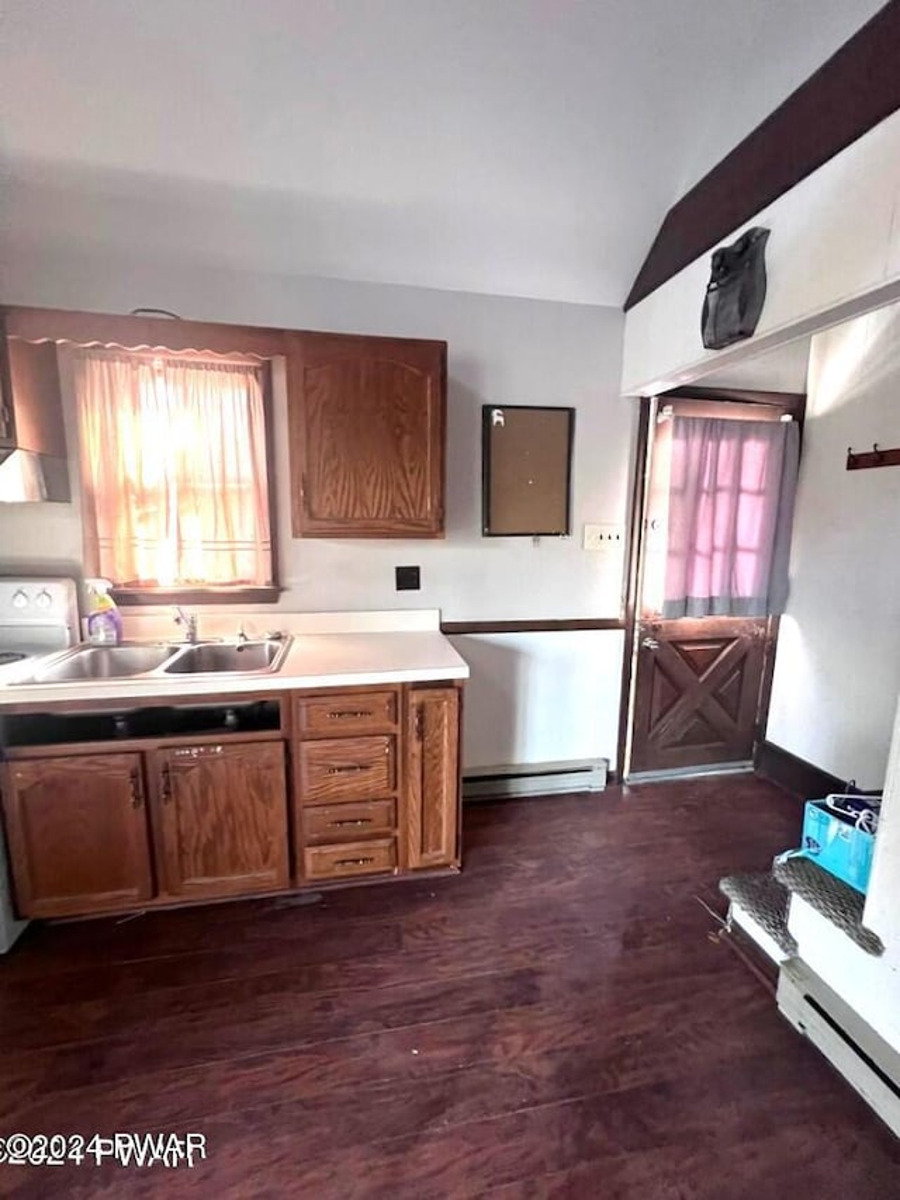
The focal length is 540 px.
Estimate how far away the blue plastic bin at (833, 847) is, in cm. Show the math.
Edge pixels: (807, 803), (865, 893)
Actual size ~ 34.2 cm
Size in pixels = sqrt((865 - 807)**2 + (893 - 803)**2) = 107 px
Depth = focal length * actual size / size in pixels = 540 * 34.2 / 107 = 172.6 cm
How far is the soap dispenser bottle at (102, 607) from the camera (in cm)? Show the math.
Edge pixels: (103, 579), (104, 644)
Actual size ~ 26.3 cm
Size in pixels = sqrt((104 - 103)**2 + (644 - 579)**2) = 65 px
Depth = focal length * actual size / size in pixels = 540 * 26.3 / 65 = 218.5 cm
